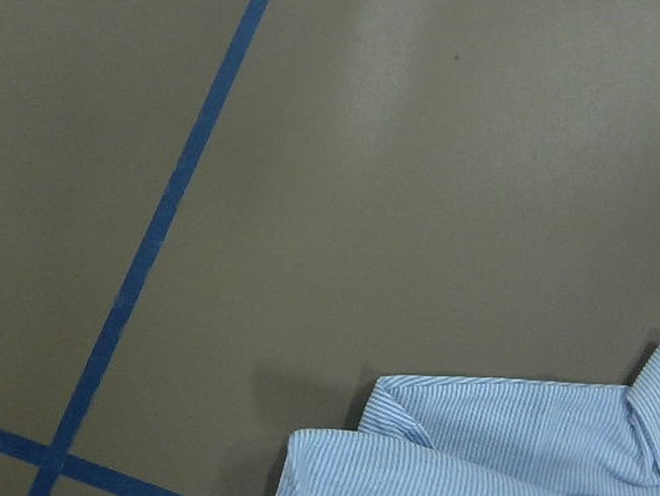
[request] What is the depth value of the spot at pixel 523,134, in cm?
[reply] 36.4 centimetres
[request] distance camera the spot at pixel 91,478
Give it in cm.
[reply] 29.0 centimetres
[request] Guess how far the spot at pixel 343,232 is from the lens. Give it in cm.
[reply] 33.4 centimetres
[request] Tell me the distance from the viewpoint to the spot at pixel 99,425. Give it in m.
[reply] 0.295 metres
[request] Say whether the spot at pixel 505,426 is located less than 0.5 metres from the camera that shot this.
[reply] Yep
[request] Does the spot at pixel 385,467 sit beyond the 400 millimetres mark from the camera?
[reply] Nope
